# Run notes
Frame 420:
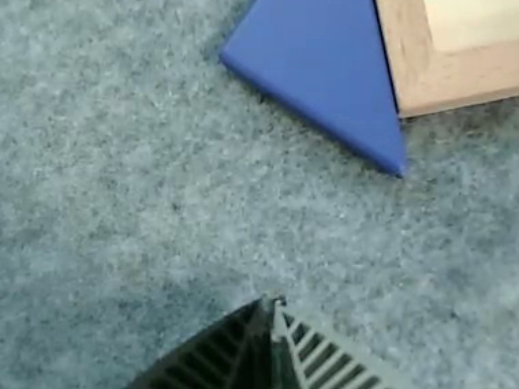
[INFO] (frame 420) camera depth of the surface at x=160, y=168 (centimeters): 14.0
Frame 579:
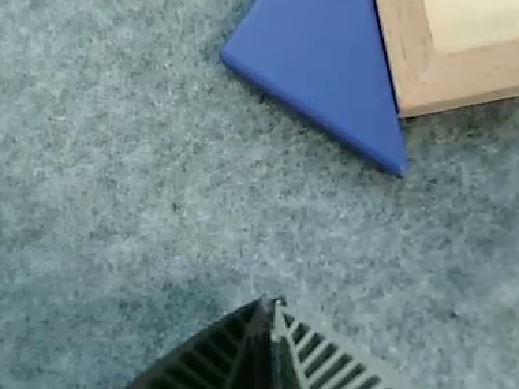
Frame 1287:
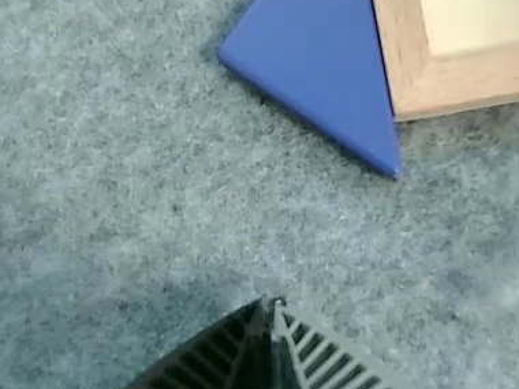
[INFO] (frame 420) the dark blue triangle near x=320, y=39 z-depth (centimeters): 12.9
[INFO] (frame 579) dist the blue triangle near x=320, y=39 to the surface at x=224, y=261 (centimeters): 5.1
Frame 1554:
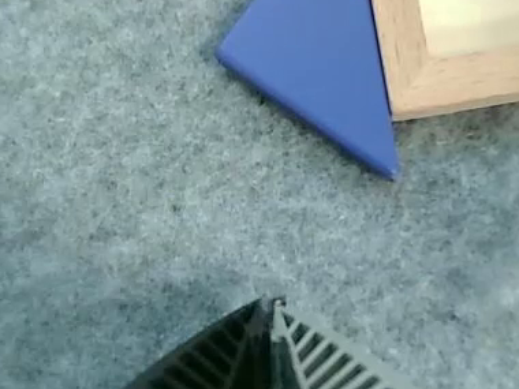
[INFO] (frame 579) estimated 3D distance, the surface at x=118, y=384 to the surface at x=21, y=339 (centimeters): 2.4
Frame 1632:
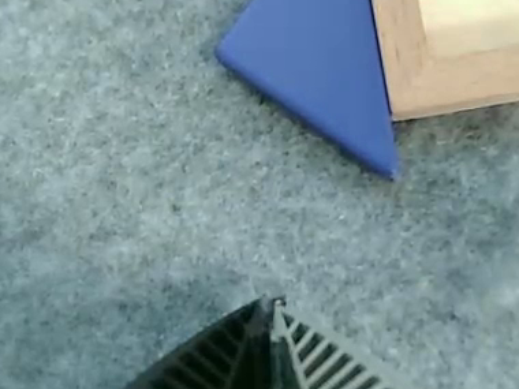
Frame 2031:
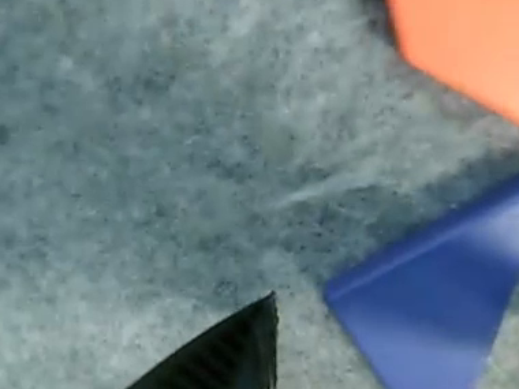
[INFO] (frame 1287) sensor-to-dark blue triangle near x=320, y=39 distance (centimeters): 12.9
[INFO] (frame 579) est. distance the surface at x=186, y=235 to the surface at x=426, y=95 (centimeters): 5.9
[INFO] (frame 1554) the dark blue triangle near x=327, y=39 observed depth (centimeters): 12.9
